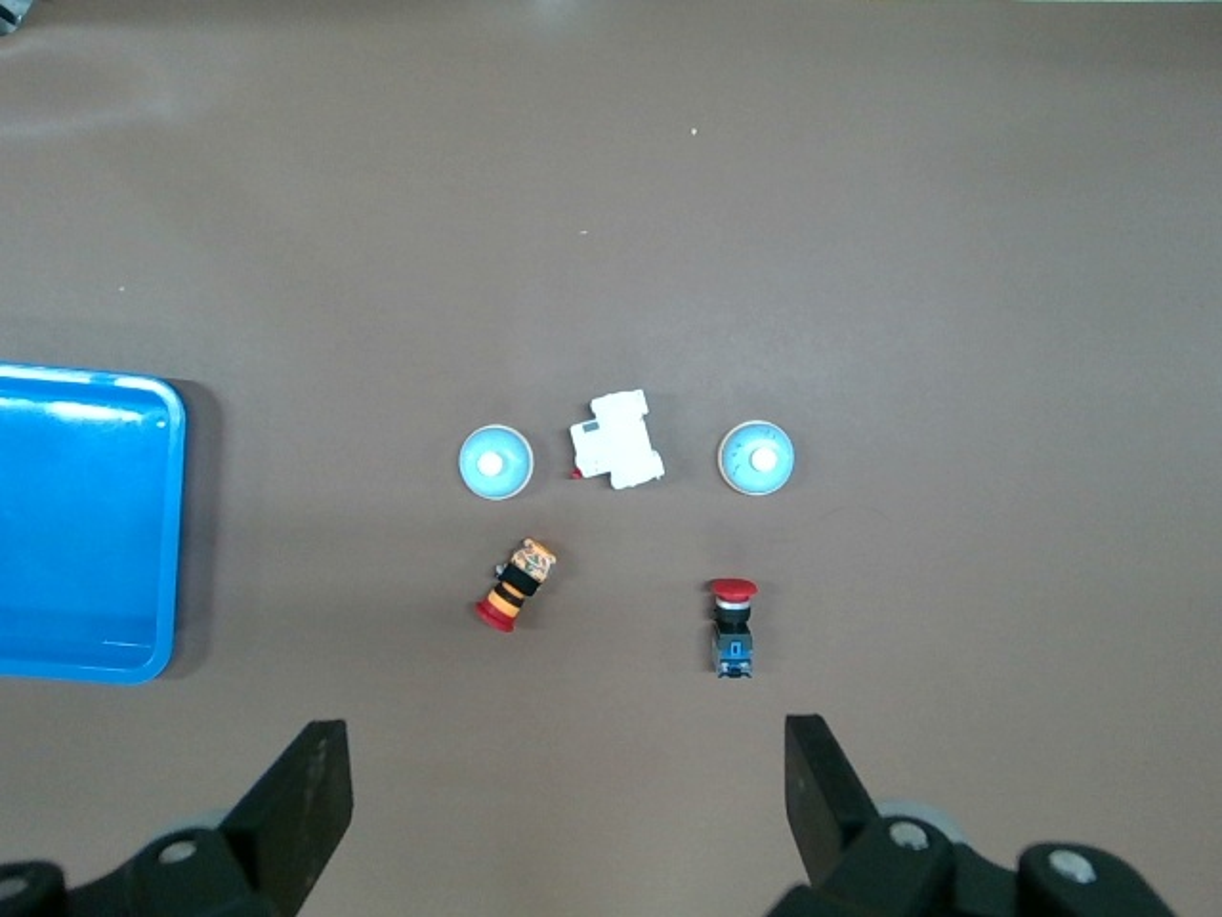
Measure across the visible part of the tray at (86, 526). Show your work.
Physical size: about 26.1 cm
Opposite edges: (79, 679), (94, 372)
Apparent size = sqrt((94 - 79)^2 + (679 - 372)^2) = 307 px
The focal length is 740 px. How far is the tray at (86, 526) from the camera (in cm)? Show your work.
Distance from the camera = focal length * physical size / apparent size = 740 * 26.1 / 307 = 62.9 cm
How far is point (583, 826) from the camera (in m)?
0.664
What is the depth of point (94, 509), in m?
0.644
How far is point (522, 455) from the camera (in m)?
0.617
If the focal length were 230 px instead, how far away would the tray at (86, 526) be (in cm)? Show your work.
Distance from the camera = focal length * physical size / apparent size = 230 * 26.1 / 307 = 19.6 cm
